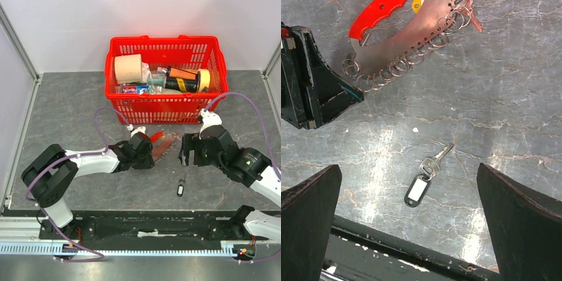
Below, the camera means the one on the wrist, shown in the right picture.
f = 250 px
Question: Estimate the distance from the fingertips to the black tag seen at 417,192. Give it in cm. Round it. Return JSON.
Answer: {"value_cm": 19}

